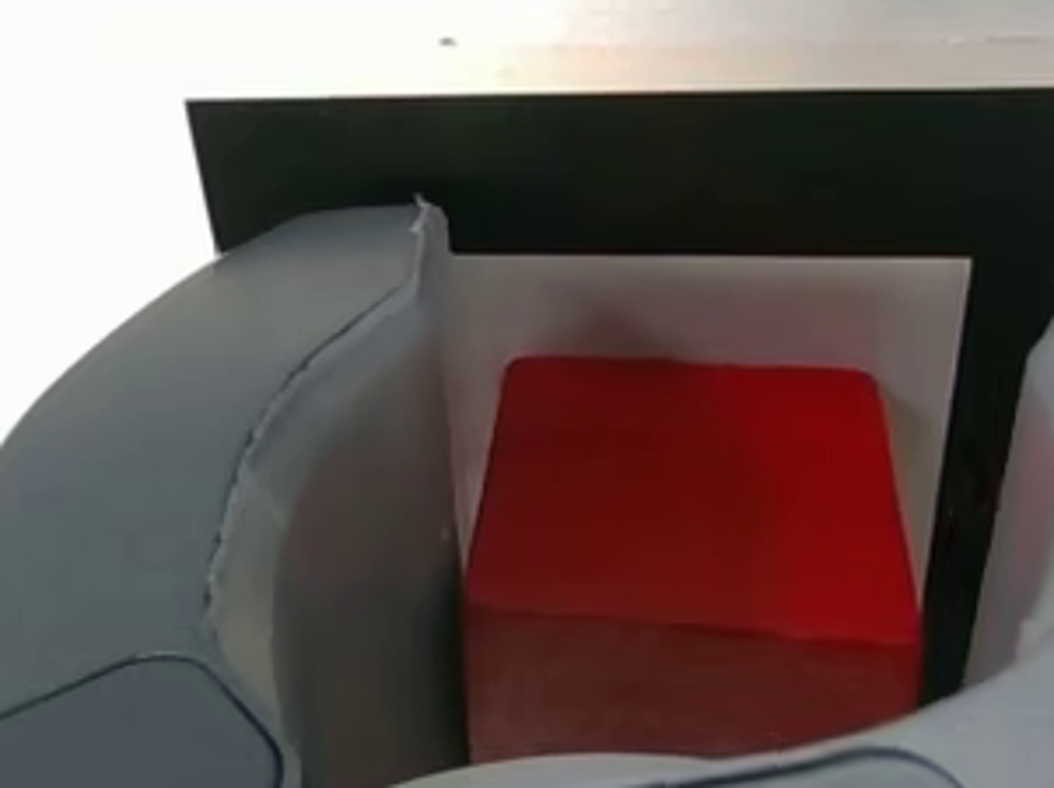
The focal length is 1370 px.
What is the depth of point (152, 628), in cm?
7.8
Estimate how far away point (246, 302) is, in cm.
10.4
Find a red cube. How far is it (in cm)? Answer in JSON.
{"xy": [688, 586], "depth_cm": 12.0}
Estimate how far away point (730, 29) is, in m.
0.127
